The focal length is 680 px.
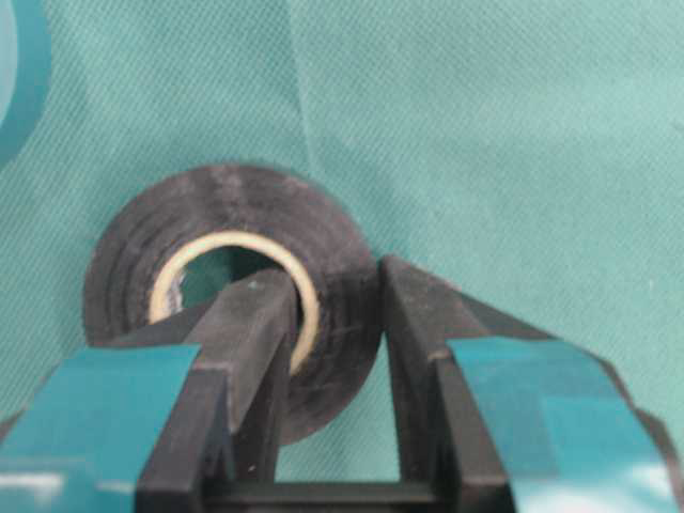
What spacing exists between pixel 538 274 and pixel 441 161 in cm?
3.8

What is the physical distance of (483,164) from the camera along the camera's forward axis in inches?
6.58

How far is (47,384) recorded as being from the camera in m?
0.092

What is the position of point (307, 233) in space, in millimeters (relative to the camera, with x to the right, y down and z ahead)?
(-6, -4, 145)

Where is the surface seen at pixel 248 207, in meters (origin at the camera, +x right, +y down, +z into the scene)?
(-0.018, -0.009, 0.144)

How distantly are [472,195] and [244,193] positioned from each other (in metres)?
0.059

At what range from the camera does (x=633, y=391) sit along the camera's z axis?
9.3 cm

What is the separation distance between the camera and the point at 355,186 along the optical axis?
0.549 ft

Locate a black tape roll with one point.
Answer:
(230, 197)

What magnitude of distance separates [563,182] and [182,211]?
0.093 meters

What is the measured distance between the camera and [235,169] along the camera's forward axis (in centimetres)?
14.4

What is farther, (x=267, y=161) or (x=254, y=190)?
(x=267, y=161)

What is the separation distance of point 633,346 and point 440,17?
3.66 inches

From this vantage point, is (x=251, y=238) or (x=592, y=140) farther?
(x=592, y=140)

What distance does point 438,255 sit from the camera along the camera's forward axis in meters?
0.171

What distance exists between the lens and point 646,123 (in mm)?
167

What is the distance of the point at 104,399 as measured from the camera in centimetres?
8.5
